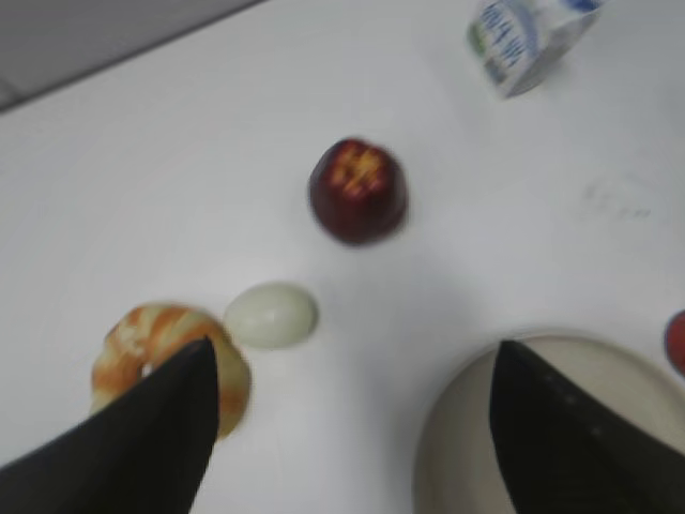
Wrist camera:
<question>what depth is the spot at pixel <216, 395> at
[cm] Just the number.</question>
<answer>11.8</answer>
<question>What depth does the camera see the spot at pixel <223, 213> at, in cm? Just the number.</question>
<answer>37.9</answer>
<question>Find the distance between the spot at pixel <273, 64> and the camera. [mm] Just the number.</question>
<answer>396</answer>
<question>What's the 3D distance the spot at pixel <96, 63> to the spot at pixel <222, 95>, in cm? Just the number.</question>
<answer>9.4</answer>
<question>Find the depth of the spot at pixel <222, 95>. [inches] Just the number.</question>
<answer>15.4</answer>
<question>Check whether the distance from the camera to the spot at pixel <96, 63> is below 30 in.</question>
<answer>Yes.</answer>
